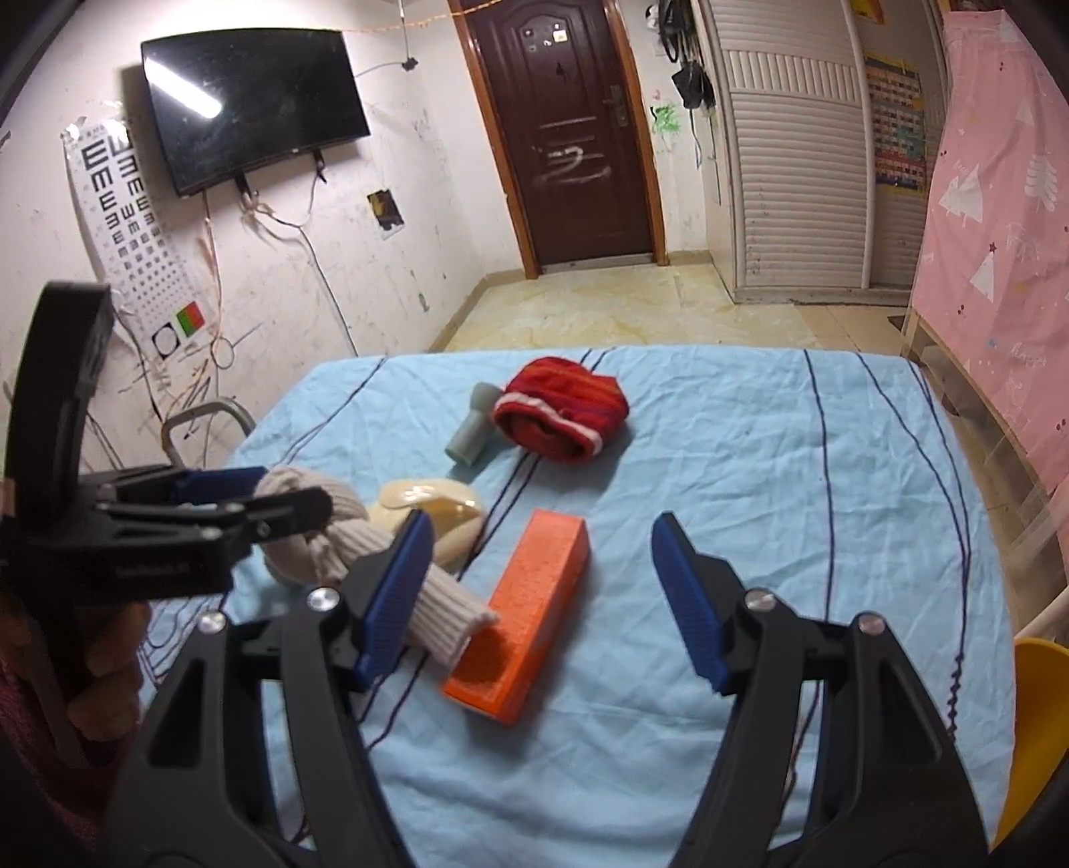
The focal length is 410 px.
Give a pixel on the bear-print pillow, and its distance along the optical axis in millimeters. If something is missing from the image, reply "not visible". not visible
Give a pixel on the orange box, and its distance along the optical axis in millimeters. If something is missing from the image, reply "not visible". (528, 615), 142 mm
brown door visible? Yep
